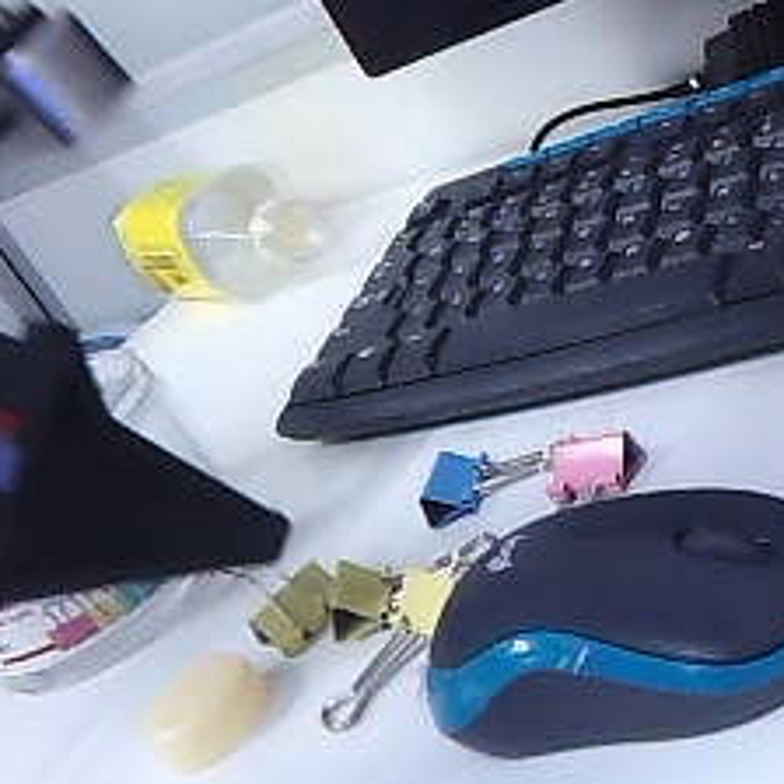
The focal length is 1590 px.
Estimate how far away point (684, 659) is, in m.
0.32
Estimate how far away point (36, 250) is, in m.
1.02
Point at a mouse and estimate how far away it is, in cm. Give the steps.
Position in the image: (659, 614)
Endpoints: (621, 499), (651, 735)
Size in pixels = √((651 − 621)² + (735 − 499)²) = 238 px
True size ≈ 5.0 cm
Depth = focal length × true size ÷ size in pixels = 1590 × 5.0 ÷ 238 = 33.4 cm
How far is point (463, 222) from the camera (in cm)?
60.6
